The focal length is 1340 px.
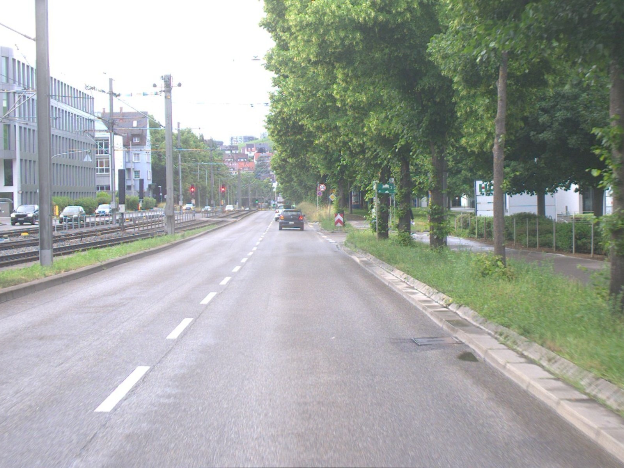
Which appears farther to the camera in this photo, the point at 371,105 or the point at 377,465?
the point at 371,105

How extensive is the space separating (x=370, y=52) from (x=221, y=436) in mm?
26669

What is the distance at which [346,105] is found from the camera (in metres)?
42.6

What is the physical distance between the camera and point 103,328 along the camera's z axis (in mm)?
17230

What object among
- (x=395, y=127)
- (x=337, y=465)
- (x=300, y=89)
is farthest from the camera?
(x=300, y=89)

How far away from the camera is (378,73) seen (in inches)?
1405

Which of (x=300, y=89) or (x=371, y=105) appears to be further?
(x=300, y=89)

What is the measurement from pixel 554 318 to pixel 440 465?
7028mm

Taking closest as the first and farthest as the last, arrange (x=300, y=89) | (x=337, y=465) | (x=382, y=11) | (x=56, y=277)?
(x=337, y=465) → (x=56, y=277) → (x=382, y=11) → (x=300, y=89)

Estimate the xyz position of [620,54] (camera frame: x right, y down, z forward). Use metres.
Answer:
(3.26, -1.89, 14.13)

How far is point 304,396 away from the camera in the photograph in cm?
1091

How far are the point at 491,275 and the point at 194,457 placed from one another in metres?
16.2

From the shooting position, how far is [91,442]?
8802 millimetres

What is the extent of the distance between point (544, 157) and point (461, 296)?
79.5 feet

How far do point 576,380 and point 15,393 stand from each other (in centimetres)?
460

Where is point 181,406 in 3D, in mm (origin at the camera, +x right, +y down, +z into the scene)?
(-1008, 1320, 10287)

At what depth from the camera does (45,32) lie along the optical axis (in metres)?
30.6

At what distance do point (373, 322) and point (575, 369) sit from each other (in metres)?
7.10

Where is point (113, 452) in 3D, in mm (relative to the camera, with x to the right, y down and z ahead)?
(-1240, 1357, 8336)

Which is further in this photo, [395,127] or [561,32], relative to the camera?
[395,127]

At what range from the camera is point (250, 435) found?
900cm

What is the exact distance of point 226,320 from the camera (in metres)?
18.6

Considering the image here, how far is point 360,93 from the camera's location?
40.5 m
